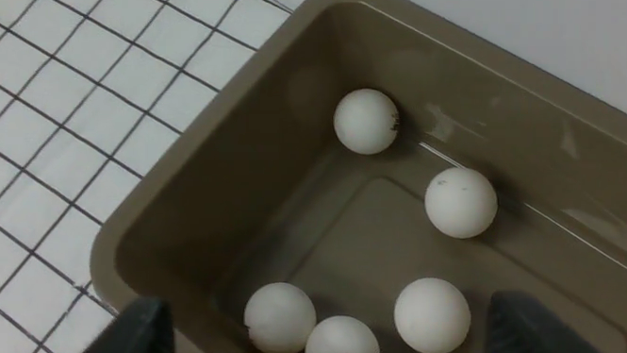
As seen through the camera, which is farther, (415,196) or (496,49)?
(415,196)

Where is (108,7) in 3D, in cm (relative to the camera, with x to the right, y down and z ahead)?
(-15.4, -12.7, 63.5)

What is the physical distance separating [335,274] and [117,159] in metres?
0.172

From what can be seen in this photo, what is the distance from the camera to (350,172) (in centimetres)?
53.8

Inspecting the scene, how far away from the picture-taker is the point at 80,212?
0.557 m

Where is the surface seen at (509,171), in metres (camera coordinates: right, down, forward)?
(0.114, -0.003, 0.499)

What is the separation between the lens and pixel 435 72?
477 mm

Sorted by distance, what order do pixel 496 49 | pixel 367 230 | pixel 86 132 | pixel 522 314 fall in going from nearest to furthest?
1. pixel 522 314
2. pixel 496 49
3. pixel 367 230
4. pixel 86 132

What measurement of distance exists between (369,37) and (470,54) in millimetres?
70

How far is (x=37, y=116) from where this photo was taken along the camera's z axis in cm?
60.0

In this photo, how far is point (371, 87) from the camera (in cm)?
53.2

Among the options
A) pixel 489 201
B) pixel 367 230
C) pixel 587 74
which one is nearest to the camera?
pixel 587 74

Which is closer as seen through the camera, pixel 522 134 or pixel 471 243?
pixel 522 134

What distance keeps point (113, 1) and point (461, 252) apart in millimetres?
325

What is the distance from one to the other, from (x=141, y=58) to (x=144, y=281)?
213 millimetres

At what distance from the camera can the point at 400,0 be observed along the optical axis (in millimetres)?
475

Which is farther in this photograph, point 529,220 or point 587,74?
point 529,220

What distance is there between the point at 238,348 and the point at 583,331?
186 millimetres

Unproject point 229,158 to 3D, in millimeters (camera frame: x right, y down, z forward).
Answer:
(-47, -10, 482)

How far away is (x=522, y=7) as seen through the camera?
0.406m

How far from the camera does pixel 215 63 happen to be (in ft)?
1.953

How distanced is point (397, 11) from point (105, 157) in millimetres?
228

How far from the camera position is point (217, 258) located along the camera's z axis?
1.672ft
